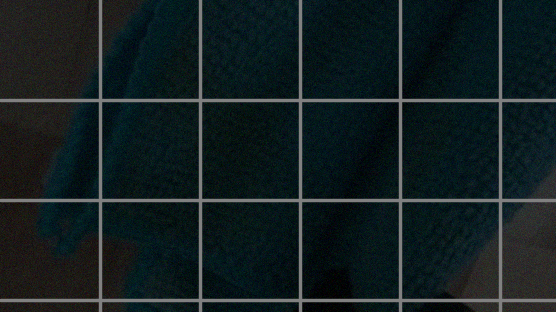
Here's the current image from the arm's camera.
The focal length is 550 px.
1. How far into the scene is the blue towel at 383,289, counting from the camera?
8.5 cm
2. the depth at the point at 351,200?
10.2 cm
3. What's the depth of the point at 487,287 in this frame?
14.5 cm
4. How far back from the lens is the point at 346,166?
10.2 cm
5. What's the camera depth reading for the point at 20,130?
10.1 cm
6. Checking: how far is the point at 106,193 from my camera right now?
9.8 cm
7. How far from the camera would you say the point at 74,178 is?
9.9 cm
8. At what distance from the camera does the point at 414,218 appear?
8.7 cm
